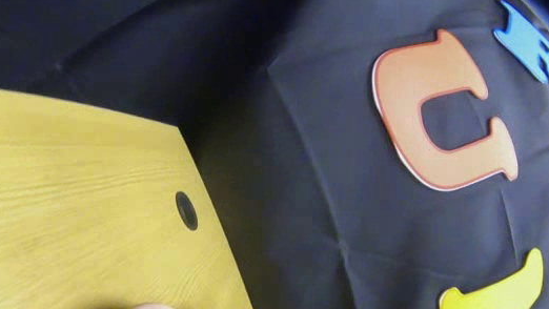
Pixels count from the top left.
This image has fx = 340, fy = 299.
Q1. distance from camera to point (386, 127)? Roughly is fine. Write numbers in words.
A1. Four hundred ninety-five millimetres

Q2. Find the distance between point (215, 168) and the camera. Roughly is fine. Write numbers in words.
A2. Five hundred two millimetres

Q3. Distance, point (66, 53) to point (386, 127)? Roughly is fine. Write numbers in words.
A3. Five hundred six millimetres

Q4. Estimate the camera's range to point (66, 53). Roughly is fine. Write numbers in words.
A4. Four hundred fifty-one millimetres

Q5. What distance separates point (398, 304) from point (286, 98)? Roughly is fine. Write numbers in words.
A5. Three hundred ninety-seven millimetres

